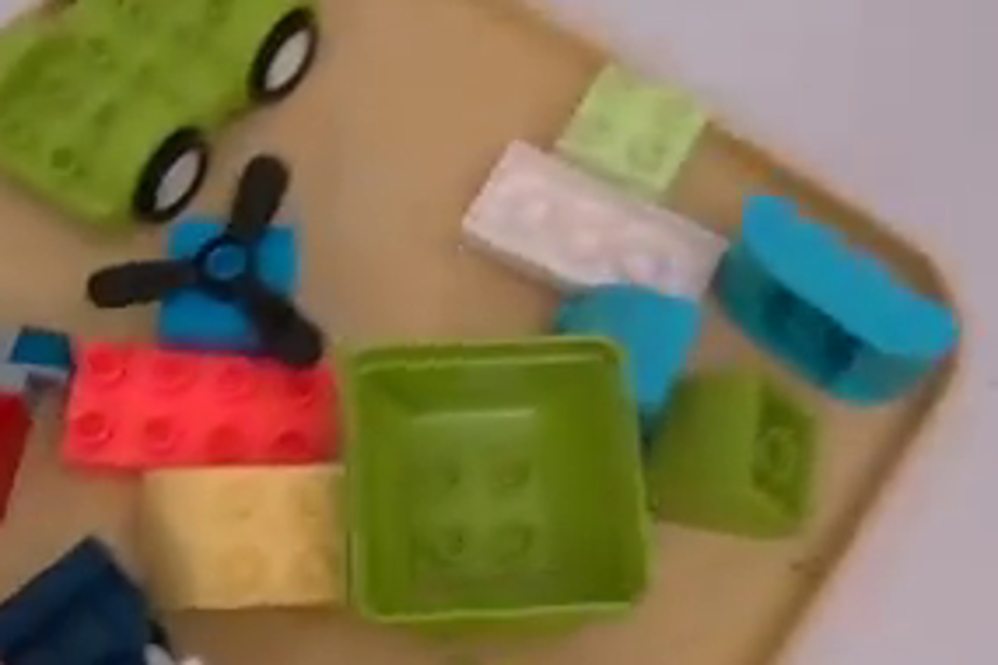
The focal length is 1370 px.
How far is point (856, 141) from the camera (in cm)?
40.3
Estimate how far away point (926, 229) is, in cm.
39.3
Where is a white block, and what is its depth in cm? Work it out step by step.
Pixel: (544, 215)
Edges: (485, 189), (703, 292)
Size in pixels = √((703 − 485)² + (292 − 189)²) = 241 px
True size ≈ 6.5 cm
Depth = focal length × true size ÷ size in pixels = 1370 × 6.5 ÷ 241 = 37.0 cm
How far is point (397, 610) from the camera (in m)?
0.31
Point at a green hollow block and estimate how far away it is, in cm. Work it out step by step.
Pixel: (737, 442)
Edges: (725, 529), (742, 372)
Size in pixels = √((742 − 725)² + (529 − 372)²) = 158 px
True size ≈ 3.9 cm
Depth = focal length × true size ÷ size in pixels = 1370 × 3.9 ÷ 158 = 33.8 cm
